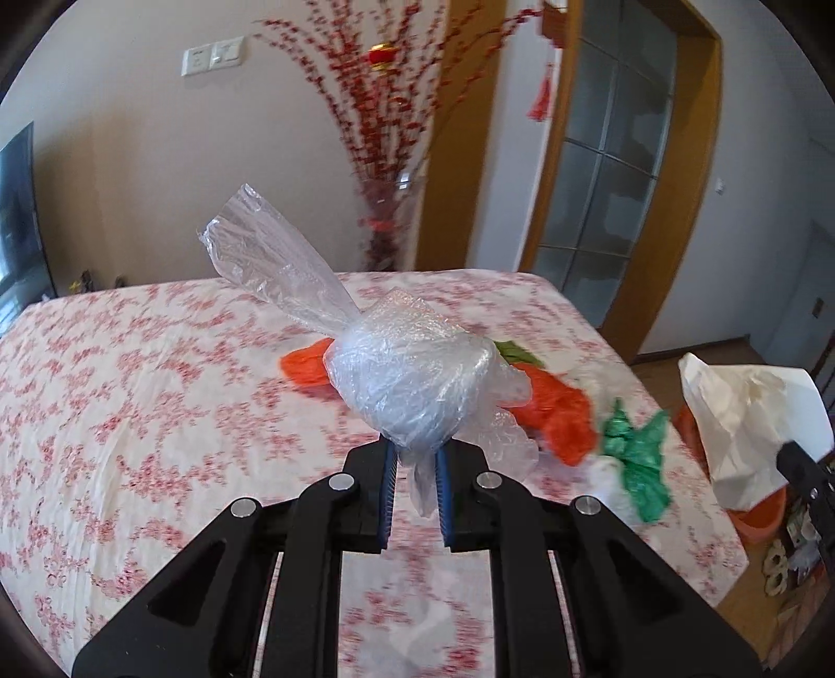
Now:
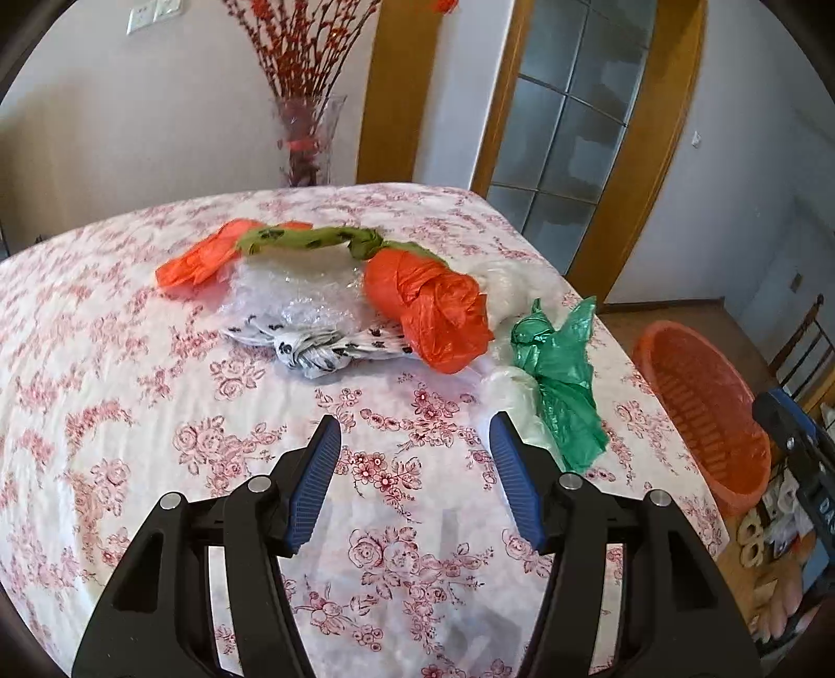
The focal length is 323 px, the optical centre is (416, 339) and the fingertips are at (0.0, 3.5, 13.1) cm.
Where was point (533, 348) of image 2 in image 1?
[620, 440]
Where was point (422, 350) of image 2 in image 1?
[557, 451]
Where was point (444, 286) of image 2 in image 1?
[569, 402]
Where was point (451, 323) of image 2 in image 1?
[576, 431]
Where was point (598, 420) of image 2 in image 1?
[665, 488]
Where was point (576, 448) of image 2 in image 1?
[649, 508]
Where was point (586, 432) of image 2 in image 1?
[657, 497]
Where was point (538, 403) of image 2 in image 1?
[624, 479]
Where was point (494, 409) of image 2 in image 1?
[600, 488]
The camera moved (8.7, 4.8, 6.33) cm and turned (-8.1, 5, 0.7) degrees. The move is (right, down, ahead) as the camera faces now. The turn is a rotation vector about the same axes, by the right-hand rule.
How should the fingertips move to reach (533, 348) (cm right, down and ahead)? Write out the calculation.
Match in image 1: (620, 440)
Lens distortion: too large to triangulate
Depth ≈ 20.1 cm
Right of the camera ≈ 7.6 cm
Down from the camera ≈ 0.6 cm
Offset = (right, down, depth) − fingertips = (7.6, 0.6, 20.1) − (0.0, 3.5, 13.1) = (7.6, -2.9, 7.0) cm
Between the fingers? no
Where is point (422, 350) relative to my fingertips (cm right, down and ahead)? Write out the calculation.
Match in image 1: (557, 451)
Lens distortion: too large to triangulate
Depth ≈ 17.6 cm
Right of the camera = (x − centre x) × depth / focal length = (422 − 416) × 17.6 / 323 = 0.3 cm
Down from the camera = (y − centre y) × depth / focal length = (350 − 339) × 17.6 / 323 = 0.6 cm
Offset = (right, down, depth) − fingertips = (0.3, 0.6, 17.6) − (0.0, 3.5, 13.1) = (0.3, -2.9, 4.5) cm
Between the fingers? no
